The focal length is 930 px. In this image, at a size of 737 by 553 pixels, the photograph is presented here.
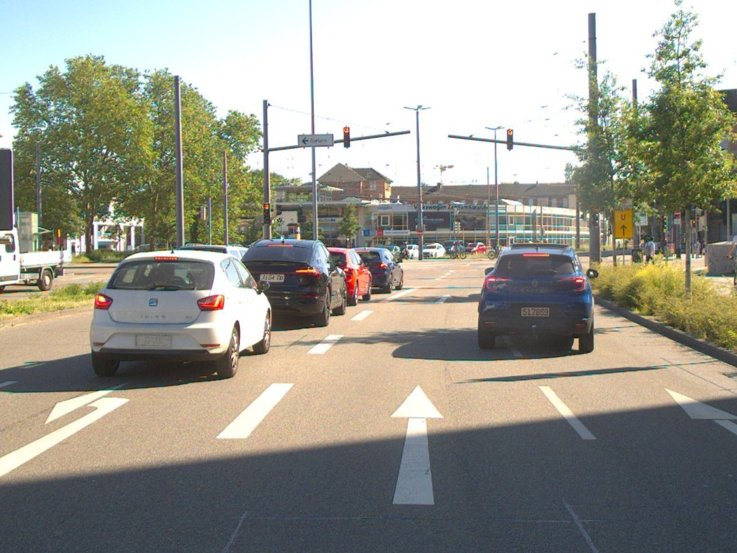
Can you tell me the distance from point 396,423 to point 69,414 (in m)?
3.03

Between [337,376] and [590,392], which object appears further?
[337,376]

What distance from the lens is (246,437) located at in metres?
7.70

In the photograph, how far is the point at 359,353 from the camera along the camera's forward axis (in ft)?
44.6

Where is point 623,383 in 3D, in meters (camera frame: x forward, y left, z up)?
(10.79, -3.00, -1.20)

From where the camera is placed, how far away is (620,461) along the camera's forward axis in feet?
22.2

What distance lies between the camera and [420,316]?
2033 cm

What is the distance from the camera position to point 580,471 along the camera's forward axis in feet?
21.3

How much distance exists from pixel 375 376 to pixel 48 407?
12.4 ft

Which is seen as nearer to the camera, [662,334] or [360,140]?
[662,334]

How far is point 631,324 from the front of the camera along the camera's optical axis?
18.5 meters

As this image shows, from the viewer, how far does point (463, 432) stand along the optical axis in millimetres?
7884

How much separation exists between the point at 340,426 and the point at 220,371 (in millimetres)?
3395

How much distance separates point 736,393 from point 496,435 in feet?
12.2

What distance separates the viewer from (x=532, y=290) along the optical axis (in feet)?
44.8

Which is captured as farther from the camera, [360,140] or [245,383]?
[360,140]

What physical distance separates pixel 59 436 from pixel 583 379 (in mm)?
6115

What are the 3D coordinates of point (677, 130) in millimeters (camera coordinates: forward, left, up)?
(19083, -6478, 2922)

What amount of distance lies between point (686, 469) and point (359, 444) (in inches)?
97.8

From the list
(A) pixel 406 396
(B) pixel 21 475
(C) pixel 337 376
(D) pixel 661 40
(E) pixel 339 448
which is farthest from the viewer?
(D) pixel 661 40

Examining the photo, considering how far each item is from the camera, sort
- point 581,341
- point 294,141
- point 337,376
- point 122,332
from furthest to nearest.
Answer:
1. point 294,141
2. point 581,341
3. point 337,376
4. point 122,332

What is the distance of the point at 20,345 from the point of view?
1442 centimetres

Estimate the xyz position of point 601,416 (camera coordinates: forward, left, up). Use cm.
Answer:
(866, -219, -125)
